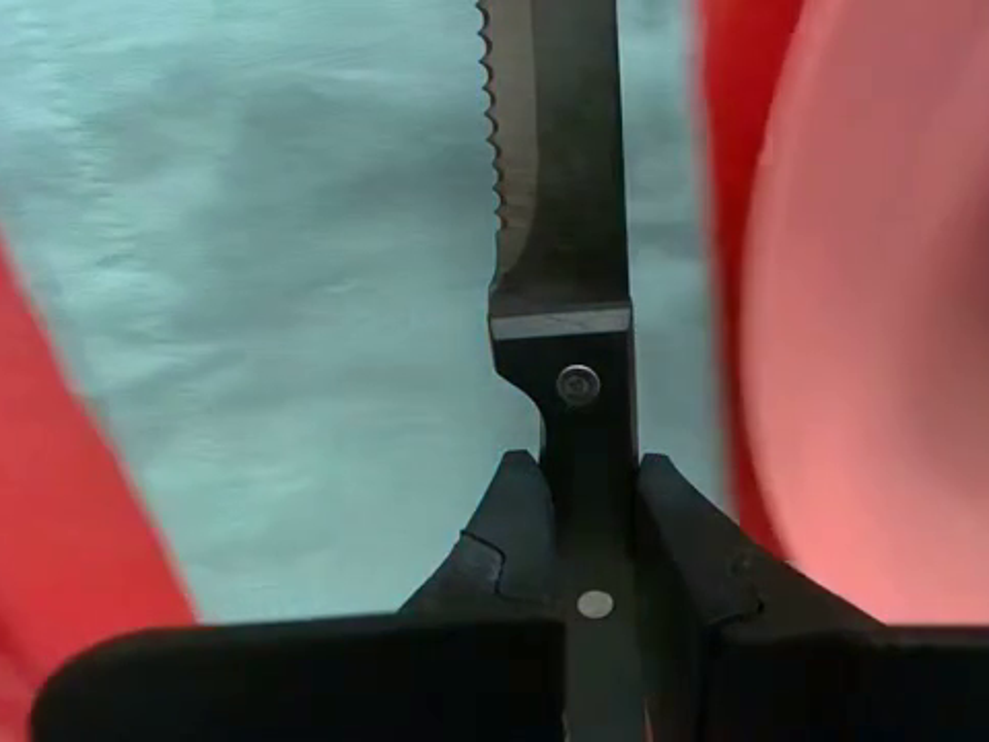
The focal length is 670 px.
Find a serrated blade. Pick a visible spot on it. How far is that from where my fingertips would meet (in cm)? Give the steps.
Where the fingertips would meet: pixel (608, 493), depth ~ 11.0 cm
Serrated blade: pixel (553, 48), depth ~ 8.3 cm
Forward = object depth - fingertip depth = 8.3 - 11.0 = -2.7 cm
Right of the fingertips ~ -0.9 cm
Down from the fingertips ~ -6.0 cm
Straight-line distance = sqrt(forward**2 + right**2 + down**2) = sqrt((-2.7)**2 + (-0.9)**2 + (-6.0)**2) = 6.6 cm
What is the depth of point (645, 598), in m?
0.09
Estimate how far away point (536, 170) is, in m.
0.09
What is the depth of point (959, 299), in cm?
13.7
